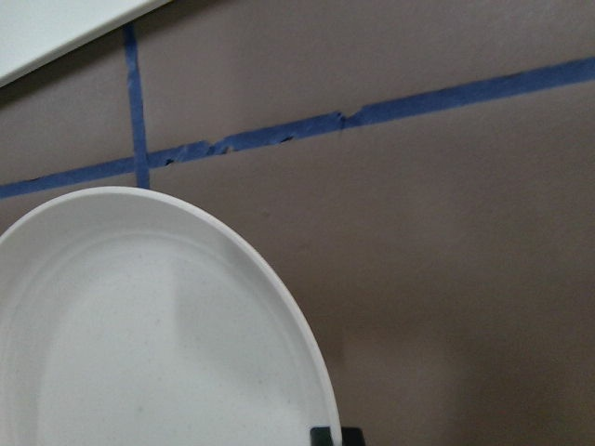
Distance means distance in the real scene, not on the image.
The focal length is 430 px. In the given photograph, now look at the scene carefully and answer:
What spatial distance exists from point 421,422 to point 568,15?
0.626 ft

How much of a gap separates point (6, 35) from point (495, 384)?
0.380 m

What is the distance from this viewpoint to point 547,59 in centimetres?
18.2

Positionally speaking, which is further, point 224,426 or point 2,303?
point 2,303

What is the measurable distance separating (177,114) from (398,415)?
0.673 feet

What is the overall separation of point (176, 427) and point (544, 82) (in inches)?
8.69

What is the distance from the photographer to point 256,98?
0.238m

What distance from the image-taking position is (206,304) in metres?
0.190

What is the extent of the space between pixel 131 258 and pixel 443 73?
0.169m

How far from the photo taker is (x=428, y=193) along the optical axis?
202mm

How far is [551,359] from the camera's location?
181mm

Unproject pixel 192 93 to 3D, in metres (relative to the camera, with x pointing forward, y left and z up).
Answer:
(0.253, 0.062, 0.076)

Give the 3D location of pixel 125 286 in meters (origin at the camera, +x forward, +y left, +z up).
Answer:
(0.203, 0.082, -0.031)

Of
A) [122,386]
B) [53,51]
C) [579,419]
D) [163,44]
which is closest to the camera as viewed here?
[579,419]

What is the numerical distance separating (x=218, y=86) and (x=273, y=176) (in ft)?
0.209

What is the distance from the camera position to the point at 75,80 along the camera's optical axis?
11.34 inches

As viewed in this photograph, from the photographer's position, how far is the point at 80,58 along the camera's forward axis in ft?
0.938

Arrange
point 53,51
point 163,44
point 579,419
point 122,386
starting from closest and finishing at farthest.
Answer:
point 579,419 < point 122,386 < point 163,44 < point 53,51

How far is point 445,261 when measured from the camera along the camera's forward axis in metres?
0.198

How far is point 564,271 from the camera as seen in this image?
180 mm

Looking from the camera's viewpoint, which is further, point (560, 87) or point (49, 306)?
point (49, 306)

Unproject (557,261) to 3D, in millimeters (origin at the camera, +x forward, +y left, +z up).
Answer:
(181, -109, -17)

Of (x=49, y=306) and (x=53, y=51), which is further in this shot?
(x=53, y=51)
